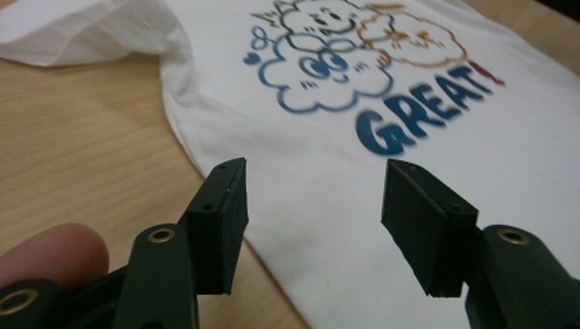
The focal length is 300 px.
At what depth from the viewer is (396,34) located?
10.43 inches

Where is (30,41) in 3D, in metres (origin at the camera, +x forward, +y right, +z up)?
(0.162, -0.143, 0.068)

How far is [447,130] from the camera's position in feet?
0.647

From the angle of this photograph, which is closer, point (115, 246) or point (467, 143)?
point (115, 246)

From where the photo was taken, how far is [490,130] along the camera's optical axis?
8.12 inches

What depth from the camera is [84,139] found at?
146mm

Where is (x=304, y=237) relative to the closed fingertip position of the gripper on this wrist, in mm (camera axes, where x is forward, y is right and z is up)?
(19, -3, -25)

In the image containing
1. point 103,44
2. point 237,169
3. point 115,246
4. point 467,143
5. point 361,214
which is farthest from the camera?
point 467,143

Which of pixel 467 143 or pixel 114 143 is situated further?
pixel 467 143

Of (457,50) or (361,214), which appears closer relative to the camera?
(361,214)

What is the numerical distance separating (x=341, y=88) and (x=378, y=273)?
124 mm

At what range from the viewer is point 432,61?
24.9cm

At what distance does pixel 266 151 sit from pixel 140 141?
0.210ft

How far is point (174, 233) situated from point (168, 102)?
4.48 inches

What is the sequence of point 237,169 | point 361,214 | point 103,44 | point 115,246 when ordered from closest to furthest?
point 237,169 → point 115,246 → point 361,214 → point 103,44

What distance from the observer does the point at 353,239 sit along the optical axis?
137 millimetres

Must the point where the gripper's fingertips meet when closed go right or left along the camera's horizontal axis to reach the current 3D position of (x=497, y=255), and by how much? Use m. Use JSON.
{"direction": "right", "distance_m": 0.032}

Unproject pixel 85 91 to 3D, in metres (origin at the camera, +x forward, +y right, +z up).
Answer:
(0.164, -0.114, 0.041)

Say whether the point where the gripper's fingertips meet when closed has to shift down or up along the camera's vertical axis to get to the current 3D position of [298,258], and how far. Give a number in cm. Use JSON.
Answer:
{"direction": "down", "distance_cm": 3.2}

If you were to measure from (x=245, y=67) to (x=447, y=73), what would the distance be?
16.5 centimetres

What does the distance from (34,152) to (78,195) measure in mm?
33

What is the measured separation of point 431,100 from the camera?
8.42 inches

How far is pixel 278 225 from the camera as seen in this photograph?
134 mm

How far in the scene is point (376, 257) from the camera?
133mm

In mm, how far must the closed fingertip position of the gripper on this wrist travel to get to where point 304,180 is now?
38

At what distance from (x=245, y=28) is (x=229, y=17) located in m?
0.019

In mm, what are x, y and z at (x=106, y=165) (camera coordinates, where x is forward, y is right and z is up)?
(139, -87, 0)
